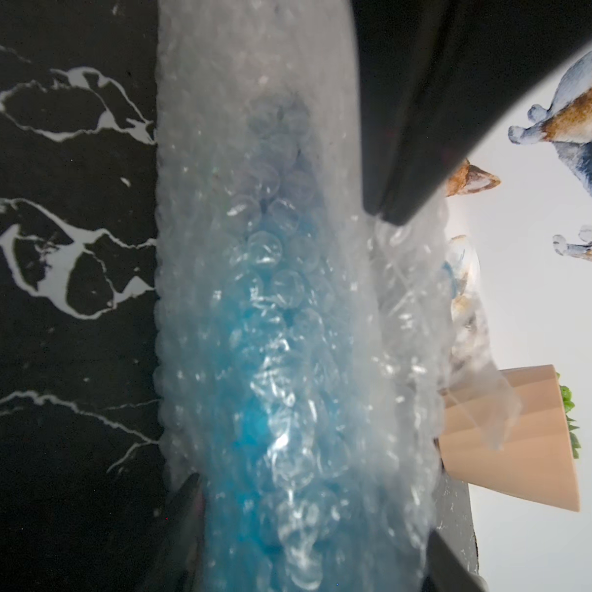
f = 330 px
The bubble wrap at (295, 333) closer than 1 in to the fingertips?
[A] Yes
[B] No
[B] No
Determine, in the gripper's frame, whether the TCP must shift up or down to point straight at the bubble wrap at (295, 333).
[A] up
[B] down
[A] up
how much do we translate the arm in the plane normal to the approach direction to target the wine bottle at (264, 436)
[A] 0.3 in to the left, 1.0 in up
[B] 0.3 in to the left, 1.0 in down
[A] 0.3 in to the left, 1.0 in up
